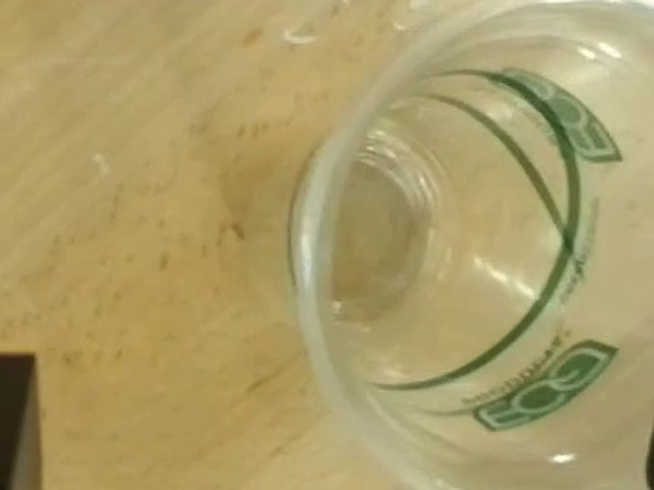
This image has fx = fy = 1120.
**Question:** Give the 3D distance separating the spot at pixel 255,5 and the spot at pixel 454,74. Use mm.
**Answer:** Approx. 57 millimetres.

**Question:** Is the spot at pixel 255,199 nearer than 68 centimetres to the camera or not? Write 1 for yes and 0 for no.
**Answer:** 1

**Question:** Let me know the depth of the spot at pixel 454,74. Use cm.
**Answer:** Approx. 31.7 centimetres.

